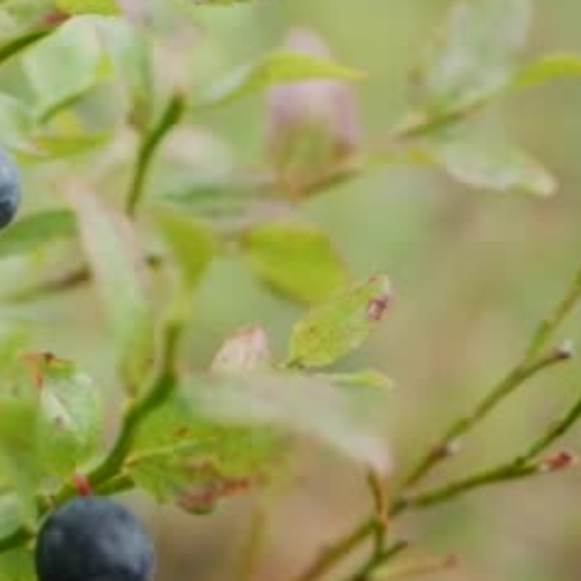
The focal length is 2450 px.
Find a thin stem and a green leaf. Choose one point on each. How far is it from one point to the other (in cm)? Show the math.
Thin stem: pixel (142, 408), depth ≈ 16.5 cm
Green leaf: pixel (289, 411), depth ≈ 15.2 cm
Offset across the image ≈ 0.8 cm
Depth offset = 16.5 − 15.2 = 1.3 cm
Straight-line distance = √(offset across the image² + depth offset²) = √(0.8² + 1.3²) = 1.5 cm
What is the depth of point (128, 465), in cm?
18.1
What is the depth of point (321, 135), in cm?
24.3
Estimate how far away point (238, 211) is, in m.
0.23
